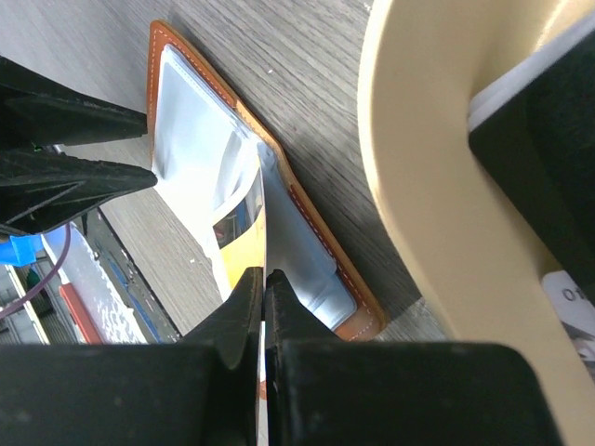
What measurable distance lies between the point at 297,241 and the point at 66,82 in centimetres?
29.4

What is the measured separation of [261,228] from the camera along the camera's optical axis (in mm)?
148

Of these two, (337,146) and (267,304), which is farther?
(337,146)

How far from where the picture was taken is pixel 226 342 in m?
0.079

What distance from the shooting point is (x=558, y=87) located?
69mm

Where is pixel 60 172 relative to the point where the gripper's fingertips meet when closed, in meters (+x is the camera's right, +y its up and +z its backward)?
(-0.100, 0.044, -0.036)

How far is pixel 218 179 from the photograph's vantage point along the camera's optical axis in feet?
0.599

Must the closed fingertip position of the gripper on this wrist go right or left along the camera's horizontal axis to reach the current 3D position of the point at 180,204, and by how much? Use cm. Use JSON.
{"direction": "left", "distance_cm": 5.4}

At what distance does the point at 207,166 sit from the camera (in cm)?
18.6

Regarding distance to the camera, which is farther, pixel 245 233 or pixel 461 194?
pixel 245 233

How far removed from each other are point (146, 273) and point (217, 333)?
0.303m

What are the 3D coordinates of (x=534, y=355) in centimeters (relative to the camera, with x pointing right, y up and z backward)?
(4.5, -2.5, -7.8)

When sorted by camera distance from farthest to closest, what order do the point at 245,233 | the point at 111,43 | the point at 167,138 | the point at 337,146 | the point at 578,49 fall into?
the point at 111,43 > the point at 167,138 > the point at 245,233 > the point at 337,146 > the point at 578,49

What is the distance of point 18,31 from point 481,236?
19.30 inches

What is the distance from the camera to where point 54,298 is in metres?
3.825

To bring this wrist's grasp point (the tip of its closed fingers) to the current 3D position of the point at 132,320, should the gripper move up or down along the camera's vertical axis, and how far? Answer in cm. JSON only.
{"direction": "down", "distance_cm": 9.6}

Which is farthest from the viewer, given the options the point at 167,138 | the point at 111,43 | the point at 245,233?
the point at 111,43

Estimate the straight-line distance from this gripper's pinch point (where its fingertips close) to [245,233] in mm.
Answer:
22

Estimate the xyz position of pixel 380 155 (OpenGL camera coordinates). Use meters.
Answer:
(0.014, 0.011, -0.068)

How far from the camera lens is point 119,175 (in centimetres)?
20.4

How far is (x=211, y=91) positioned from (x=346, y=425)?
0.156 m

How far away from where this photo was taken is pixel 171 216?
264mm

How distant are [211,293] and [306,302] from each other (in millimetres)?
122

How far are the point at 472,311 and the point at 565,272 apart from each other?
2.3 centimetres

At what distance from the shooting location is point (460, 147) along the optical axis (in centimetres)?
8.2

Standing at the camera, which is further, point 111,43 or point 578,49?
point 111,43

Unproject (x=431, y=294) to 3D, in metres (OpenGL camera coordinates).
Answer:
(0.023, -0.012, -0.069)
